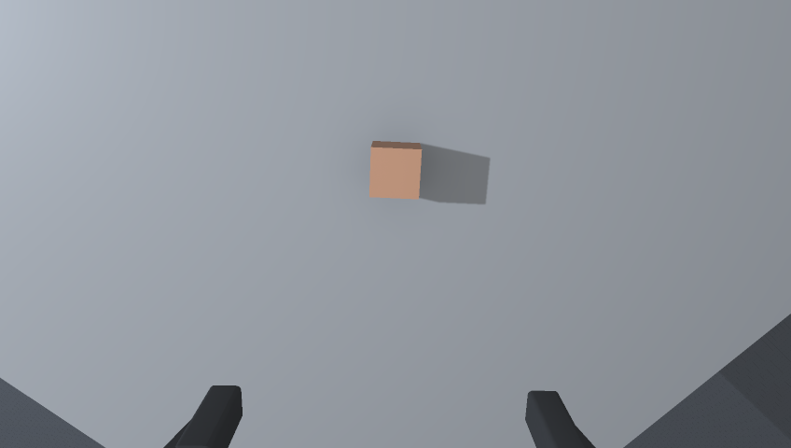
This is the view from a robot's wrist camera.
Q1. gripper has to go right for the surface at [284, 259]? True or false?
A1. false

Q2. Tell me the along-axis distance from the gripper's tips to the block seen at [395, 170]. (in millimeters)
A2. 223 millimeters

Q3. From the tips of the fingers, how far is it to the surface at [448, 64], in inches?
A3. 10.4 inches

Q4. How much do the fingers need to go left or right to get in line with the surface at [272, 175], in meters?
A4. left by 0.080 meters

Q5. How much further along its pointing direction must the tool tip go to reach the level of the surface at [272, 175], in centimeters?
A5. 25.3 centimeters

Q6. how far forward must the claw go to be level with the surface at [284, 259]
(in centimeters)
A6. 25.5 centimeters

